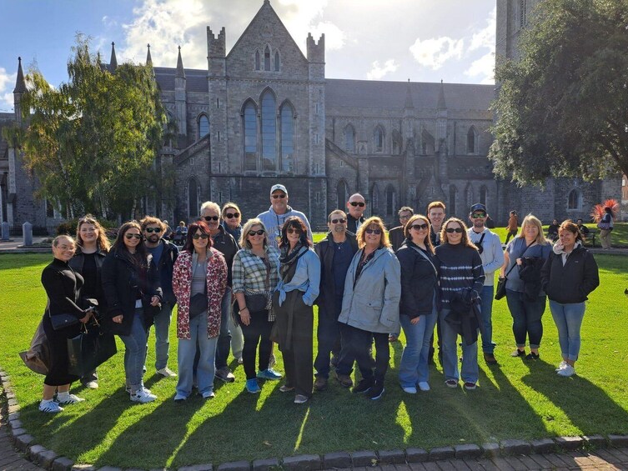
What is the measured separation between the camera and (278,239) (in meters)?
4.92

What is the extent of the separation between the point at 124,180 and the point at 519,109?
23764mm

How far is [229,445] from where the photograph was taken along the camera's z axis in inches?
153

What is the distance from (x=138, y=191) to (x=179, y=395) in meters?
23.0

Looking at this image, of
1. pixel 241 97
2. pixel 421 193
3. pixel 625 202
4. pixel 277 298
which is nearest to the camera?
pixel 277 298

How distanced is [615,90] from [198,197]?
83.8 feet

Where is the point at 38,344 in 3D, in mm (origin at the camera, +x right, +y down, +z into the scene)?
(-3009, 1194, 4558)

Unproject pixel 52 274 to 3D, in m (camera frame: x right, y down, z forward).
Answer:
(-2.75, 0.41, 4.40)

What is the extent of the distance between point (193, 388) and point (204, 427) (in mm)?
980

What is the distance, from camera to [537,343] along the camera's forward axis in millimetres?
5984

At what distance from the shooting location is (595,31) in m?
20.7

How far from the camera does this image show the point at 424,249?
4941mm

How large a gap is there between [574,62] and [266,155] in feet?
64.3

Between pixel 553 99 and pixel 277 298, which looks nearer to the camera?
pixel 277 298

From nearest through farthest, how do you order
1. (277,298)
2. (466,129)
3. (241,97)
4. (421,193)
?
1. (277,298)
2. (241,97)
3. (421,193)
4. (466,129)

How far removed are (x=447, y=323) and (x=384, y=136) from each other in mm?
40561

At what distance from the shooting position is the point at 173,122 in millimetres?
34884

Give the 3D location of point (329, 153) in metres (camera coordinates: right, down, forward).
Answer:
(1.23, -6.31, 32.02)

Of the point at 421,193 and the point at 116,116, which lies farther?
the point at 421,193

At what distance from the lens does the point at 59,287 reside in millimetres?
4423

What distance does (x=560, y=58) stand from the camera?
21484 millimetres

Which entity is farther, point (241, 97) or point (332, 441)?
point (241, 97)

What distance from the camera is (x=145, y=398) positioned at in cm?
483
